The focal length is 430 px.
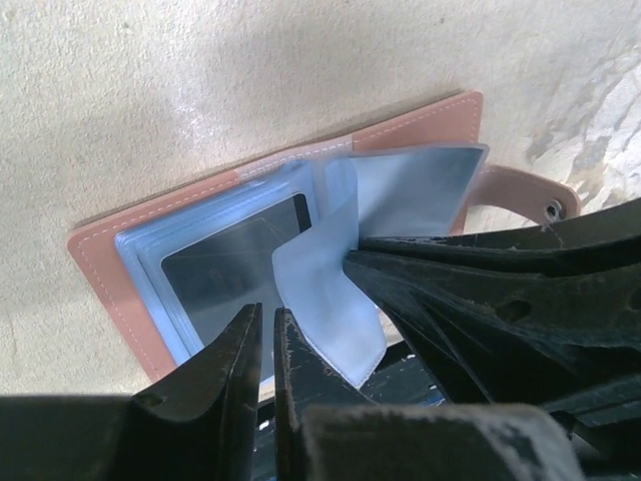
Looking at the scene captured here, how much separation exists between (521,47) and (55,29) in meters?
0.165

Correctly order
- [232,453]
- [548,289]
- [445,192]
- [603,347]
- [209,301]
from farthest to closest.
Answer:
[445,192] → [209,301] → [548,289] → [603,347] → [232,453]

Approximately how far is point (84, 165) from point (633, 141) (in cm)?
27.8

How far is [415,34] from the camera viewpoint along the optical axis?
151 mm

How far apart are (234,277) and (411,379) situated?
166 millimetres

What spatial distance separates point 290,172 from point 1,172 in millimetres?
88

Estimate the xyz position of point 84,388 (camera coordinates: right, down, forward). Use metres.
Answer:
(-0.096, 0.060, 0.167)

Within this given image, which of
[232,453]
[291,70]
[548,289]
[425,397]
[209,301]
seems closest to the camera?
[232,453]

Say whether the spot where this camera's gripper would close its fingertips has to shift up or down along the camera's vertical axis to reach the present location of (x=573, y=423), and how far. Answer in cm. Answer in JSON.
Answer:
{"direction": "down", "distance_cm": 2.3}

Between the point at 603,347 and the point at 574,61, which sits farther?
the point at 574,61

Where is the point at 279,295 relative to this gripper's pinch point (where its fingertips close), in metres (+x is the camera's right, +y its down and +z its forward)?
(0.002, -0.004, 0.026)

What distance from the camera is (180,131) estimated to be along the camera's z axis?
0.429 feet

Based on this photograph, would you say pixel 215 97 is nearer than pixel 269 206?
Yes

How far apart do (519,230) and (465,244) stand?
0.017 meters

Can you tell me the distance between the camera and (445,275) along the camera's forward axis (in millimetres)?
144

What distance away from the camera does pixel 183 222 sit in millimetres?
142

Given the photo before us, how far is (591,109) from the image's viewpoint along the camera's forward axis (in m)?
0.218

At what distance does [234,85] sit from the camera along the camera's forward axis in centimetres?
13.1

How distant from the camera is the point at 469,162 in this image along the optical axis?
0.191m

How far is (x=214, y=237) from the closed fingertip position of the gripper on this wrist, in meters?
0.033

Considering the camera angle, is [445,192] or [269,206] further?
[445,192]

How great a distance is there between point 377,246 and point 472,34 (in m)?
0.085

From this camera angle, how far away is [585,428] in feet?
0.383

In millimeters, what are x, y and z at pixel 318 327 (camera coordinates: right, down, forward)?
(-1, 38, 189)

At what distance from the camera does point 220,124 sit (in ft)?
0.445

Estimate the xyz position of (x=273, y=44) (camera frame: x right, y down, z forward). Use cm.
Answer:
(-1.4, -5.9, 13.0)

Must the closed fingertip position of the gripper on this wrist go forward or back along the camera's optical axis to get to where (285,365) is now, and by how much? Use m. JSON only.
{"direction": "back", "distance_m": 0.056}
